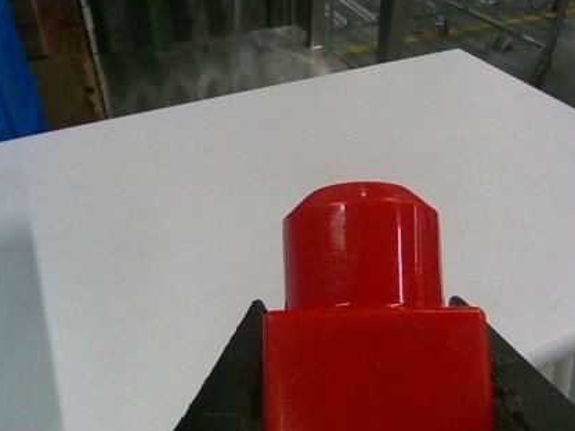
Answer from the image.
Q1. Who's farther from the camera here, point (61, 191) or point (349, 372)?
A1. point (61, 191)

Q2. How far is point (495, 430) from me, looking through this camera, in mm? Just the number.
A2. 74

Q3. How far does the camera sit from point (480, 274), in mm? Just the number.
A3. 461

Q4. distance from camera to point (460, 311), in mm? Just the number.
A4. 75

Q5. In this picture, how far from the camera is point (408, 334), in mm? Just the number.
A5. 74

Q6. Judge whether point (65, 64) lies more than 2000 mm away from the camera. Write 1 for yes and 0 for no.
A6. 0

Q7. Distance, point (408, 334) to point (349, 372), in mm? Just the number.
A7. 9

Q8. In three-dimensional space, how far apart are point (65, 64) and point (460, 311), in mm? Just the number.
A8. 1131

